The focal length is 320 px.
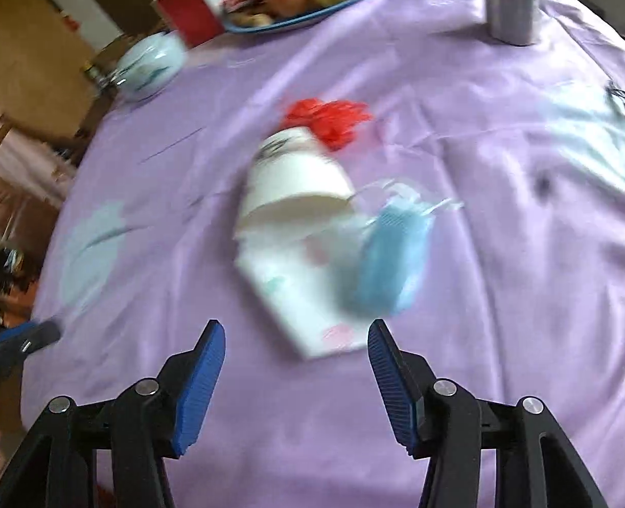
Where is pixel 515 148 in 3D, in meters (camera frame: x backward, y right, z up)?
(-0.202, 0.162, 0.082)

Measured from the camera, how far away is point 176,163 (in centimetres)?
33.3

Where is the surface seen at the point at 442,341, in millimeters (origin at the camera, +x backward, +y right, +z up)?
(-172, 78, -53)

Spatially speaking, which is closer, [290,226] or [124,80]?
[290,226]

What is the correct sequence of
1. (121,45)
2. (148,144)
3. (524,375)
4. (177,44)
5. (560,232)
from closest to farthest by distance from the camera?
(524,375), (560,232), (148,144), (177,44), (121,45)

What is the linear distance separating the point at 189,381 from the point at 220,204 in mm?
221

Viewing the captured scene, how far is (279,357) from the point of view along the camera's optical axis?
20.2 centimetres

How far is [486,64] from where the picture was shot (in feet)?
0.804

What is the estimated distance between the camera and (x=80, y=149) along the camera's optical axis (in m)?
0.721

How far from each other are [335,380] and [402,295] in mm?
67

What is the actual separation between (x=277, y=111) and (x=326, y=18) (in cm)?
21.2

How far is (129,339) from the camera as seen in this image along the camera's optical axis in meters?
0.252

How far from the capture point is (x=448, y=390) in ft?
0.238

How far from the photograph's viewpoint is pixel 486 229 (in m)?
0.189

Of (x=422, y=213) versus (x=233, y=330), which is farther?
(x=233, y=330)

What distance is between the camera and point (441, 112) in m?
0.239

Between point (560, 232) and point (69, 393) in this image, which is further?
point (69, 393)

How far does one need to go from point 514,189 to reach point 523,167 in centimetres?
2.4

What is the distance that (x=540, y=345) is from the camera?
0.148 metres

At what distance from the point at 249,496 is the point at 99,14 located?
284.1 cm

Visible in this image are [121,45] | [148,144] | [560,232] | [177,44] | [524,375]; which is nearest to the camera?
[524,375]

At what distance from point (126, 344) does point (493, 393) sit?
11.73 inches

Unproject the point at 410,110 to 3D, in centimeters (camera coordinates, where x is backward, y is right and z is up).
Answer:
(-25.1, 8.8, 12.7)
